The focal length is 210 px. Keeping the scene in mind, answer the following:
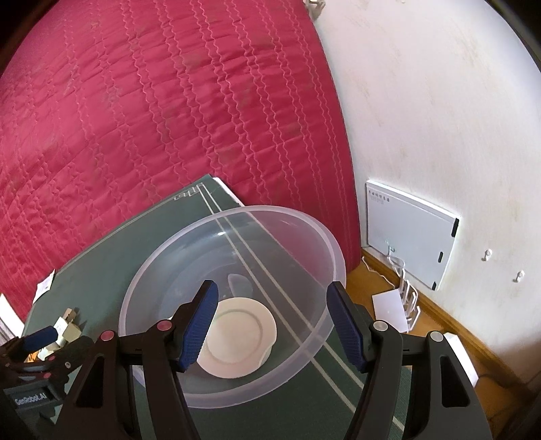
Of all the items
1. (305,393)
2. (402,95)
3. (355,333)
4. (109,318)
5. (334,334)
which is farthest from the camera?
(402,95)

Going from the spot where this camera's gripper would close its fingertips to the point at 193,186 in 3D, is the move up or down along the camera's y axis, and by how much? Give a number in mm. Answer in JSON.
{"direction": "up", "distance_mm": 150}

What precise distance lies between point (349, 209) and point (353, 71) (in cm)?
54.8

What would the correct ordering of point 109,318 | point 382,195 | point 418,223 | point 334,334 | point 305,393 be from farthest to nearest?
1. point 382,195
2. point 418,223
3. point 109,318
4. point 334,334
5. point 305,393

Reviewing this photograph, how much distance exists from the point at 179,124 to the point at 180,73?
150 mm

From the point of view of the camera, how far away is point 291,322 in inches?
6.15

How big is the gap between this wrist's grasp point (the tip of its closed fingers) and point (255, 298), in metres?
0.064

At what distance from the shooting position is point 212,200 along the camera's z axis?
405mm

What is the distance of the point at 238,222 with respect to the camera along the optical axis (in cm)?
26.6

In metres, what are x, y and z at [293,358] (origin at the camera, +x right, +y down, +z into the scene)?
(0.013, 0.072, 0.101)

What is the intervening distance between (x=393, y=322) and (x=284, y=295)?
0.784 meters

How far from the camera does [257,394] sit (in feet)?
0.289

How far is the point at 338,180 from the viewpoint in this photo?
74.2 centimetres

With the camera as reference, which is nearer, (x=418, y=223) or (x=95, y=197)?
(x=95, y=197)

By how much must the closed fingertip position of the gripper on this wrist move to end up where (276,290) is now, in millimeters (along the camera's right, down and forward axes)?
(4, 20, 59)

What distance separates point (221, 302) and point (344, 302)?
106 mm

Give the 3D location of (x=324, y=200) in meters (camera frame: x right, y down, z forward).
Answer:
(0.196, -0.107, 0.746)

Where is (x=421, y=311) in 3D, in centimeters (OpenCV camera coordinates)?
(64.3, 34.8, 67.2)

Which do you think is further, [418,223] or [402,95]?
[418,223]

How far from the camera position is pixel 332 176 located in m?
0.722

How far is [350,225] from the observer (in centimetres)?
86.9

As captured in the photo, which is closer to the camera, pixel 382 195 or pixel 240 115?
pixel 240 115

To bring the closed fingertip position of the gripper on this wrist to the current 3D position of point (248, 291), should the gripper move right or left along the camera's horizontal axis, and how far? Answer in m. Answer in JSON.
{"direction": "left", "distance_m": 0.024}

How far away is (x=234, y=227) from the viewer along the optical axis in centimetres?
26.8

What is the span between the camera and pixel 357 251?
96.5 centimetres

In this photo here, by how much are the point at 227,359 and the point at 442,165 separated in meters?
0.645
